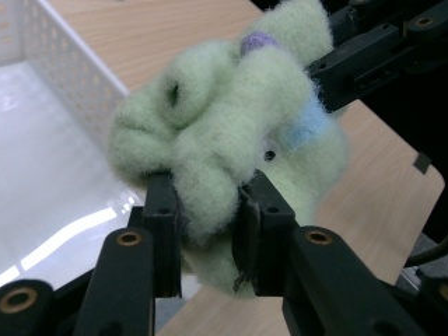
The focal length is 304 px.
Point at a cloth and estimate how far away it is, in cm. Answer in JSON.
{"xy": [220, 140], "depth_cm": 8.2}
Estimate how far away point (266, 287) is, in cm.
7.8
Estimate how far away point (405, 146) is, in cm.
47.9
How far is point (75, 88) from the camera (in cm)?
26.8
